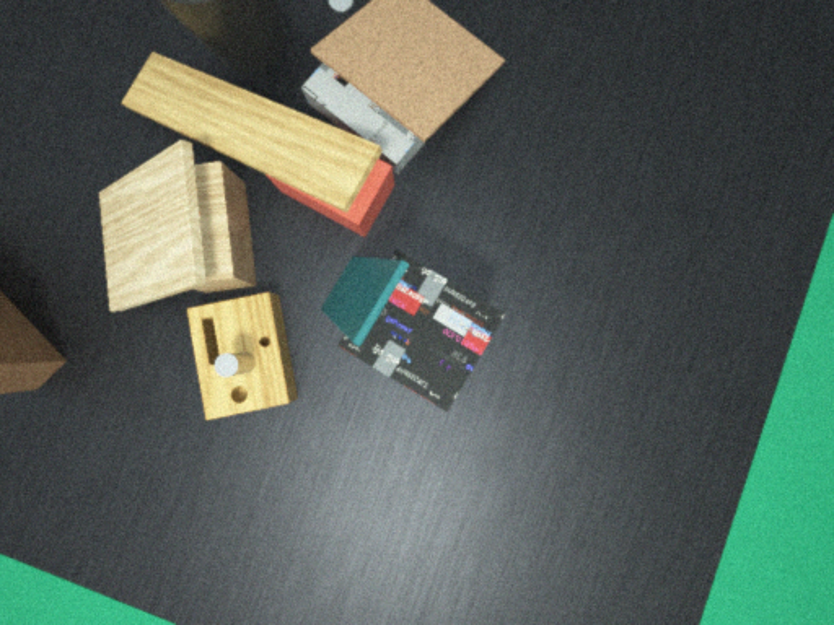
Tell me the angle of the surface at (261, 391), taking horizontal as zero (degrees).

0

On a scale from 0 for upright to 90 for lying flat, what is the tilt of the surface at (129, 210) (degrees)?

56

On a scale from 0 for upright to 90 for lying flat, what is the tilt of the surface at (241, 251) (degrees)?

0

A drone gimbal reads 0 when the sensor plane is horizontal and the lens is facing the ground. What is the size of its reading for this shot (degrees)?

4

